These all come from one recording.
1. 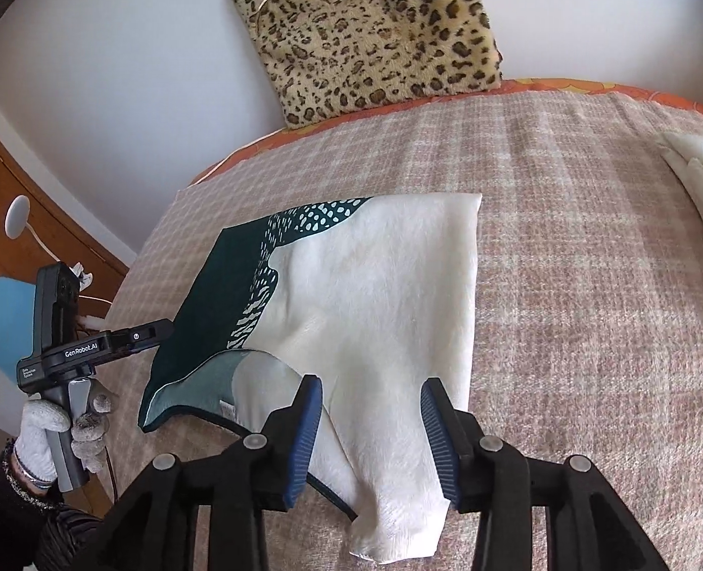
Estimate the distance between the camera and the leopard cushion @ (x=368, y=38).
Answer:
34.6 centimeters
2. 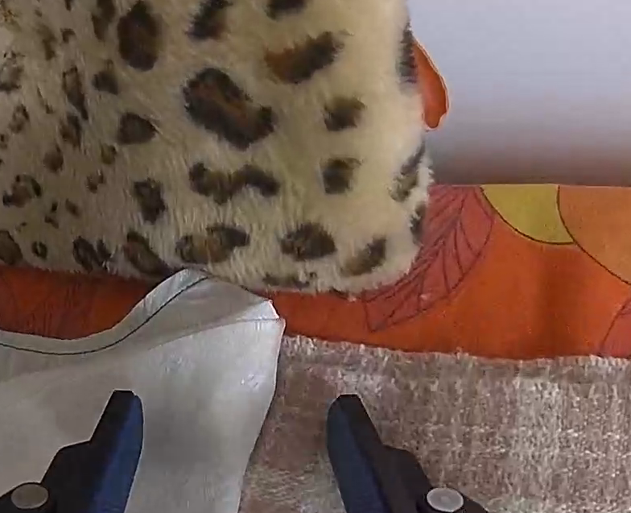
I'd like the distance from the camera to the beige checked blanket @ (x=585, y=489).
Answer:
9.7 centimeters
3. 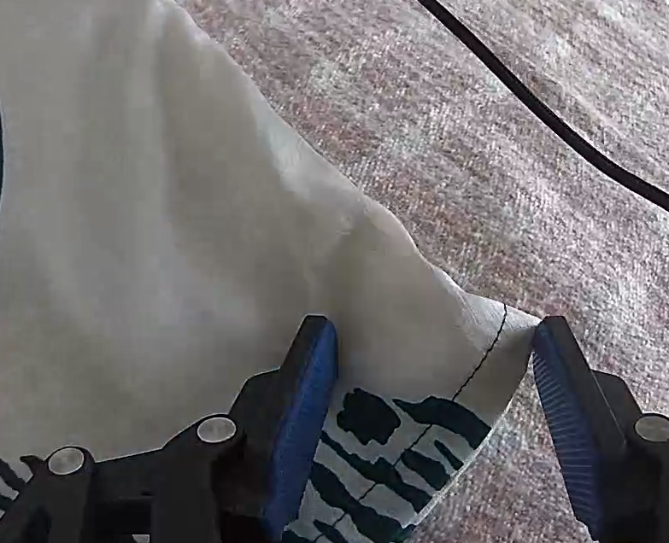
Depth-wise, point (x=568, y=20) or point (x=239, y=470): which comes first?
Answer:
point (x=239, y=470)
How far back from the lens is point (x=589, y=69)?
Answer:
18.1 centimeters
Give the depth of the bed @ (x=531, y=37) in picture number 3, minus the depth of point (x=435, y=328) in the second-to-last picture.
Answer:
4.6 centimeters
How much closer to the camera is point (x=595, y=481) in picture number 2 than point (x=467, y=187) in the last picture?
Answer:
5.6 centimeters
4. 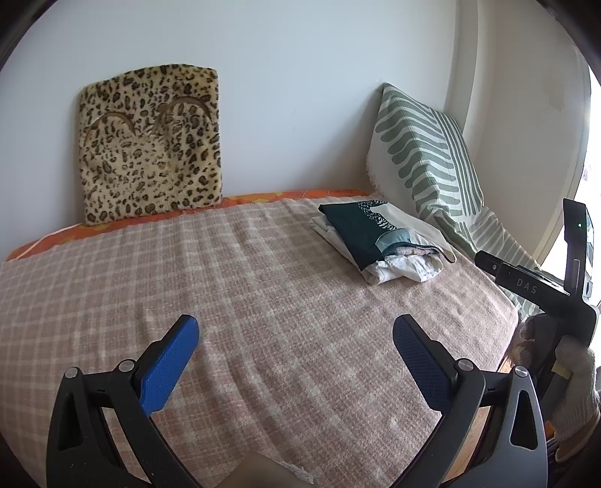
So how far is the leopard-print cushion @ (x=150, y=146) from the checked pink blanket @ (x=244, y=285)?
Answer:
39.7 centimeters
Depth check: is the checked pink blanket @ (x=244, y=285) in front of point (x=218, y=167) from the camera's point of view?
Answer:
yes
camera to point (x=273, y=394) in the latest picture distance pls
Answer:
20.8 centimeters
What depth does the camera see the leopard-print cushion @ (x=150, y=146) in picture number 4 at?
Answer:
41.8 centimeters
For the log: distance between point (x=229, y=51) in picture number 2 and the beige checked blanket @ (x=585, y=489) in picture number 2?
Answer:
13.6 centimeters
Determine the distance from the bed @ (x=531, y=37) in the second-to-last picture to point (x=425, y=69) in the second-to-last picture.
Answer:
5.2 centimeters
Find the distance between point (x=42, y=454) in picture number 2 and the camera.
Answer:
12.5 centimeters
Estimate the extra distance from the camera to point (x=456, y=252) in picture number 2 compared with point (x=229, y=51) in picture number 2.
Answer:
4.1 centimeters
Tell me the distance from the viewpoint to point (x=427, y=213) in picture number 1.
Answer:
20.7 centimeters
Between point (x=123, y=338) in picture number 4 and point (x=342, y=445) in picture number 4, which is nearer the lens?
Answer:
point (x=342, y=445) in picture number 4
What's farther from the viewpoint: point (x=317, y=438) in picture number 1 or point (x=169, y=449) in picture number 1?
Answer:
point (x=169, y=449) in picture number 1
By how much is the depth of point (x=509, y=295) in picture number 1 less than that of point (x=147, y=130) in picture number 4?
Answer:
23.1 centimeters
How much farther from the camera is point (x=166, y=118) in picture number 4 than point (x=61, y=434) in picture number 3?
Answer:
28.2 centimeters
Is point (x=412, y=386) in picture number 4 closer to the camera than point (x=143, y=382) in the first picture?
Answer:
yes
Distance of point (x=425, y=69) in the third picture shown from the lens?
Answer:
17.6 centimeters
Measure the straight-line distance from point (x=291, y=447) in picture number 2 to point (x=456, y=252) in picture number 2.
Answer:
7.8 centimeters
